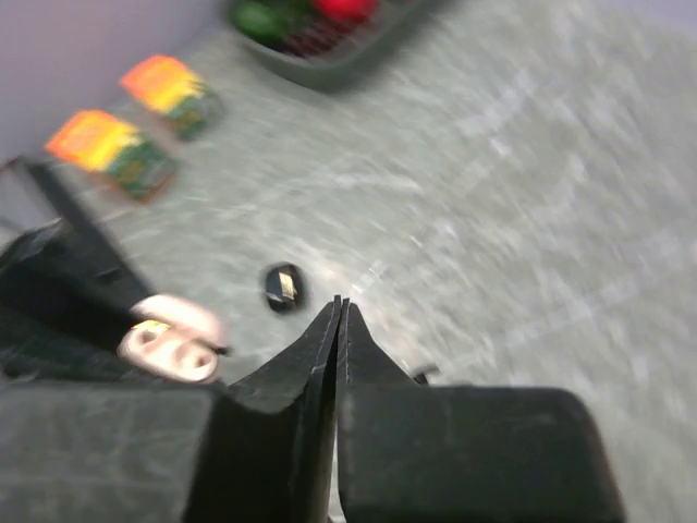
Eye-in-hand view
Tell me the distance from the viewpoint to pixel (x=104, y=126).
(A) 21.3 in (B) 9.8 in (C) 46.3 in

(A)

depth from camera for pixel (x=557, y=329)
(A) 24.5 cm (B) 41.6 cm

(B)

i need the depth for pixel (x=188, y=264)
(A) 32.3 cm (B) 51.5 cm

(B)

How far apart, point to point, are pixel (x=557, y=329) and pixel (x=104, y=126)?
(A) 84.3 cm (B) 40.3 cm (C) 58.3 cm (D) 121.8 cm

(C)

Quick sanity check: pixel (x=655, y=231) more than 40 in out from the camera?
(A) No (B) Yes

(A)

